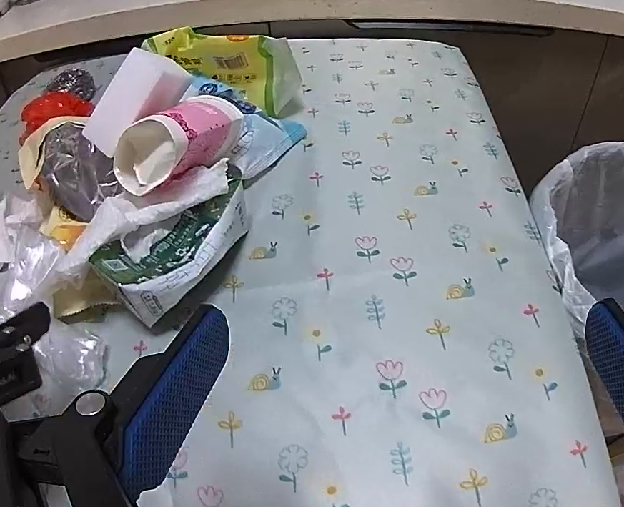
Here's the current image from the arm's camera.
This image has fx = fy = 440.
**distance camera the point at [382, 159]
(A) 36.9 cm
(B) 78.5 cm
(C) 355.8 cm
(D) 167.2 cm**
(A)

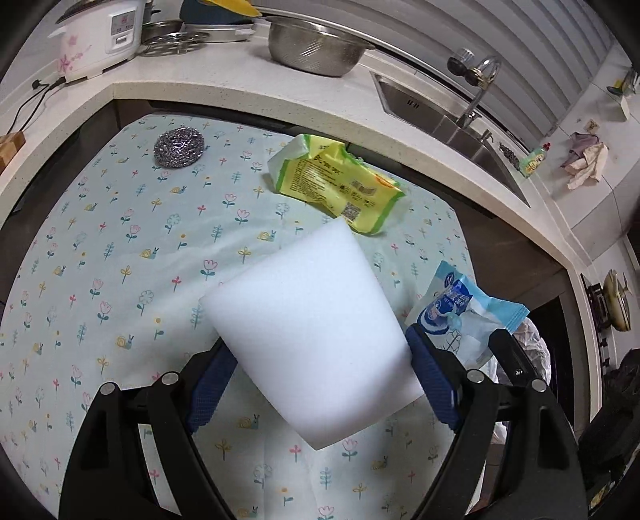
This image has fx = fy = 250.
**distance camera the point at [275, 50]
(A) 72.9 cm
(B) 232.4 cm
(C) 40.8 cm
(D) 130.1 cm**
(C)

